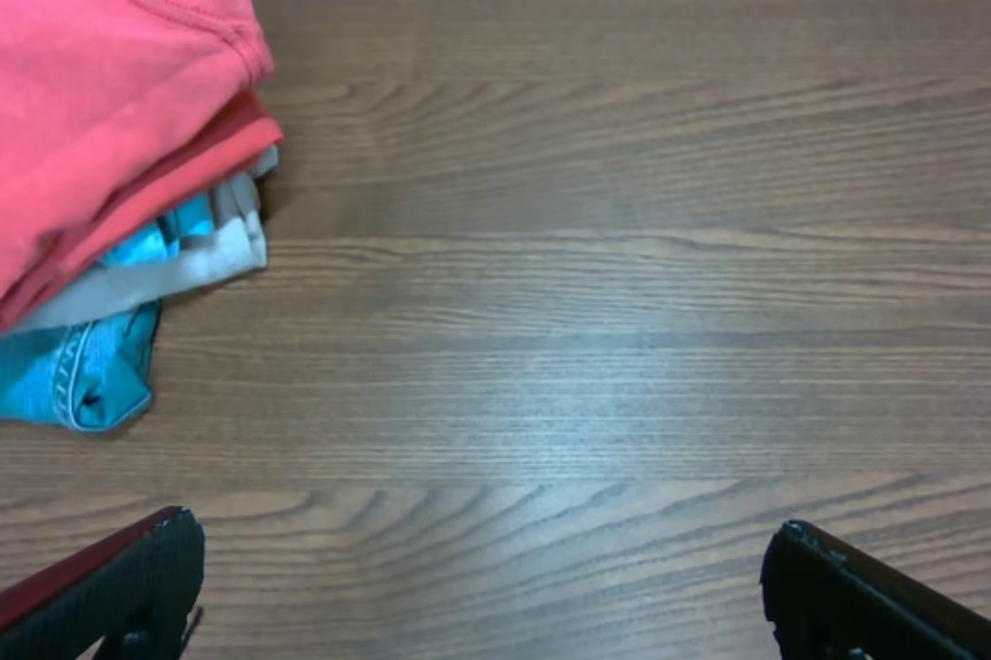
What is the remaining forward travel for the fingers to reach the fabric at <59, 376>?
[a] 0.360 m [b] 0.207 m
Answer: b
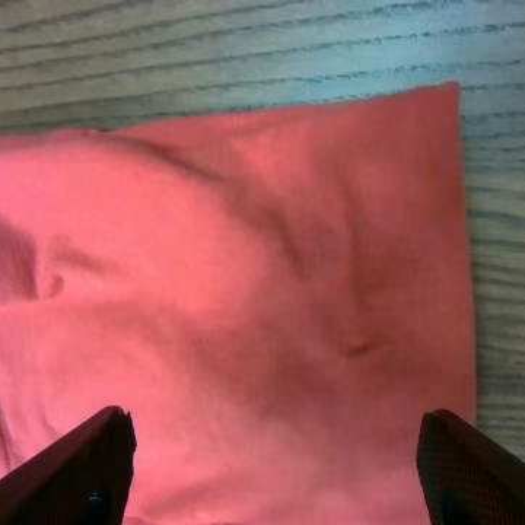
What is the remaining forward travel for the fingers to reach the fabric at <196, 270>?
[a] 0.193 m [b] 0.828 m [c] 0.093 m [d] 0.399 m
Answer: c
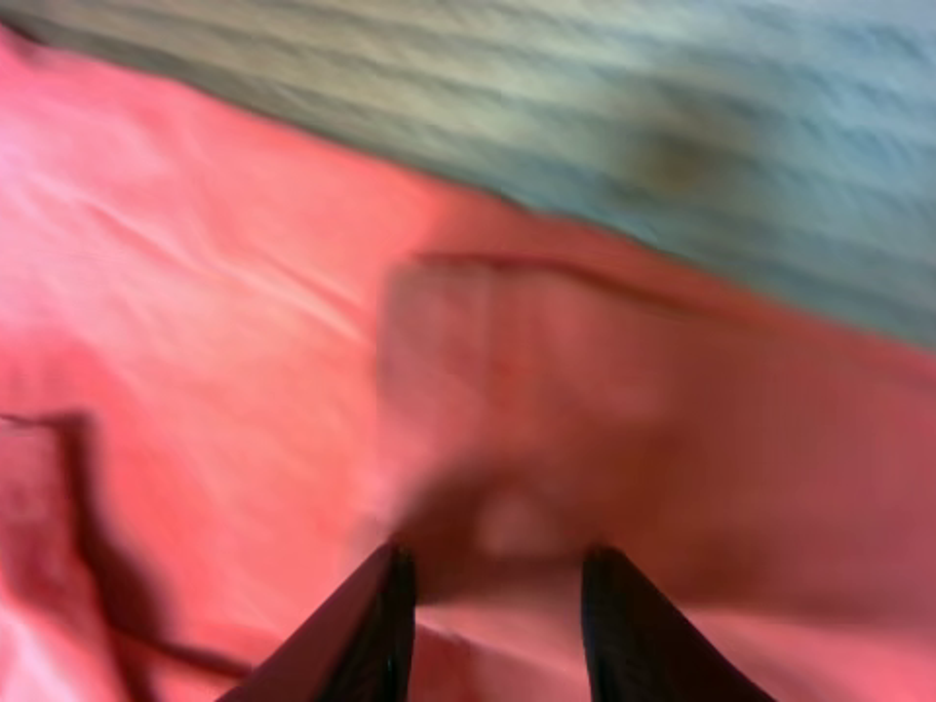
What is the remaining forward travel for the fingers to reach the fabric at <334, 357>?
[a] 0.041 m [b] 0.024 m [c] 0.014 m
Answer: a
